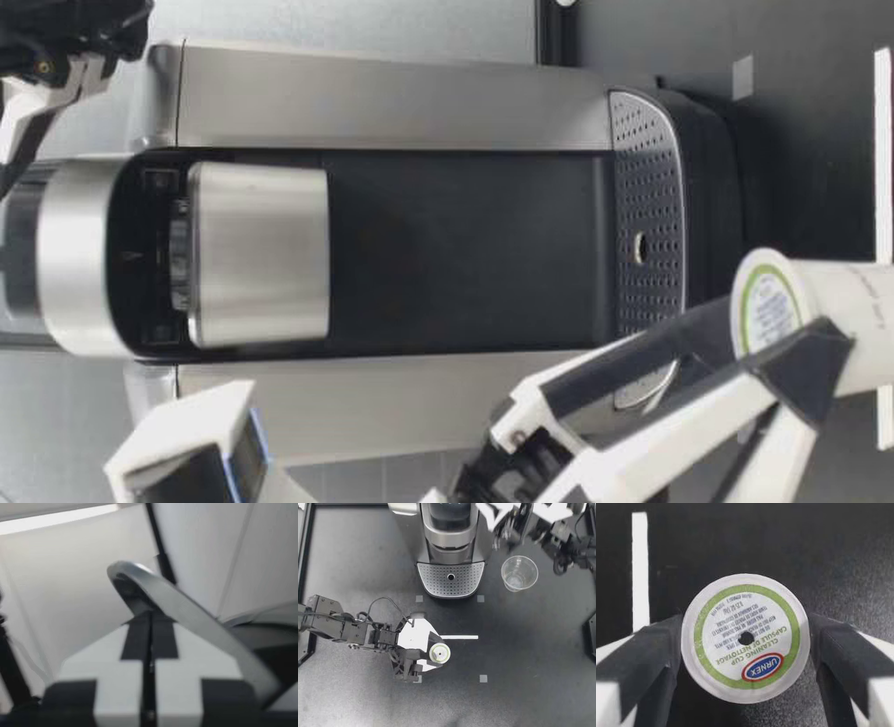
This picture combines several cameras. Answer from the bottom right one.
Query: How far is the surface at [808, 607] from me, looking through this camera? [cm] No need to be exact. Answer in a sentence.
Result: The distance between the lens and the surface at [808, 607] is 23 centimeters.
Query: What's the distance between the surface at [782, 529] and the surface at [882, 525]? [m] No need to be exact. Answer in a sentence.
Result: The 3D distance between the surface at [782, 529] and the surface at [882, 525] comes to 0.06 meters.
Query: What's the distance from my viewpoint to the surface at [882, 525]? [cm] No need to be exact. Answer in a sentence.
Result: The surface at [882, 525] sits 25 centimeters from the camera.
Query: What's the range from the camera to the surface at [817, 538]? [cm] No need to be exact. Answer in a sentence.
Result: The range from the camera to the surface at [817, 538] is 24 centimeters.
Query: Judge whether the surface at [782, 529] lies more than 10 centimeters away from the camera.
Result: Yes
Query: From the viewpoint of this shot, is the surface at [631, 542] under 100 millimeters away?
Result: No
